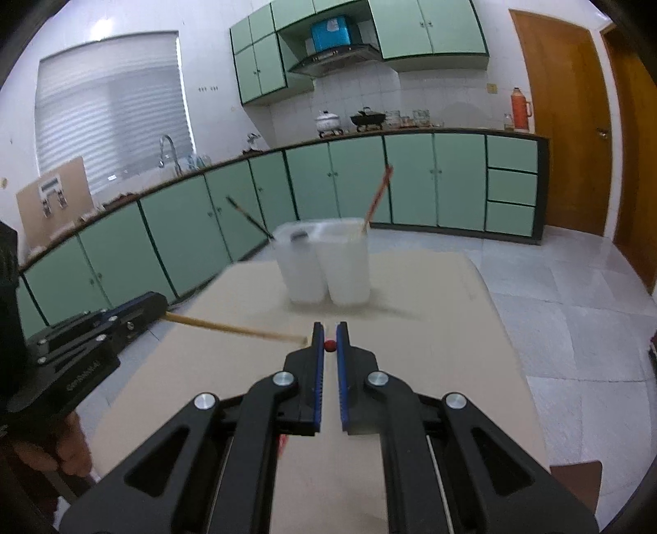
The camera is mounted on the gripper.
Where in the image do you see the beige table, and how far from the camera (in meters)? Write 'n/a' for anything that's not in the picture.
(451,328), 0.32 m
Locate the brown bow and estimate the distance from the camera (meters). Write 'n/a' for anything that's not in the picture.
n/a
